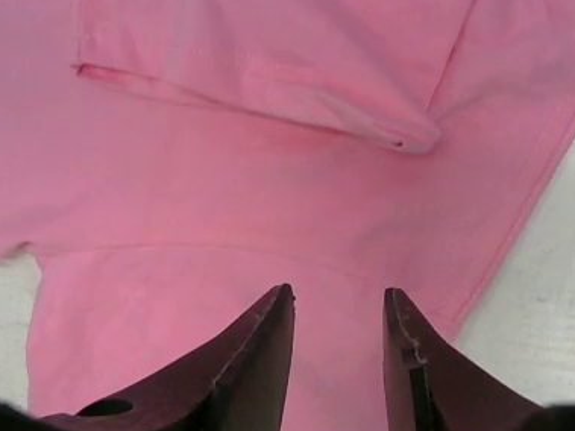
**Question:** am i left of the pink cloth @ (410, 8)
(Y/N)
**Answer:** Y

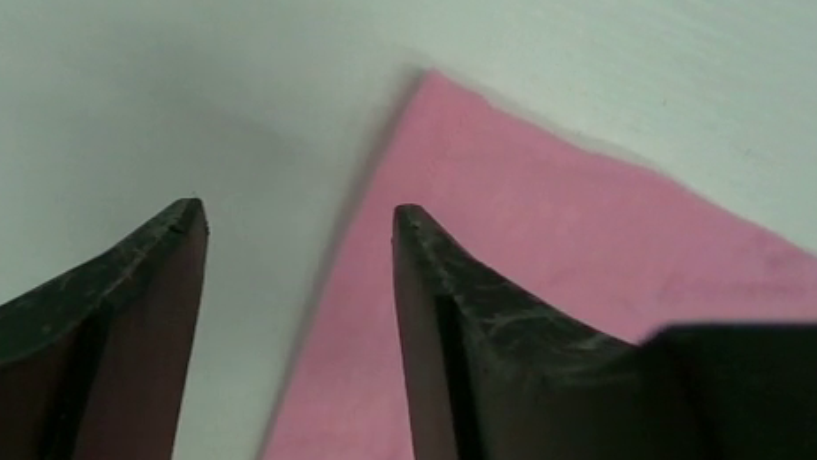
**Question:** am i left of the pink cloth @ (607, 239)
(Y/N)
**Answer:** Y

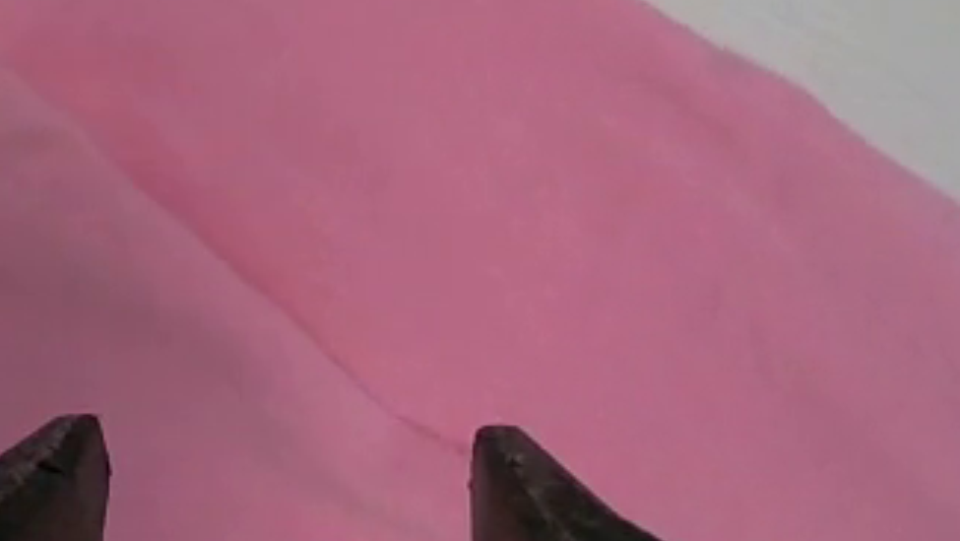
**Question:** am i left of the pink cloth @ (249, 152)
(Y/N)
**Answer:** N

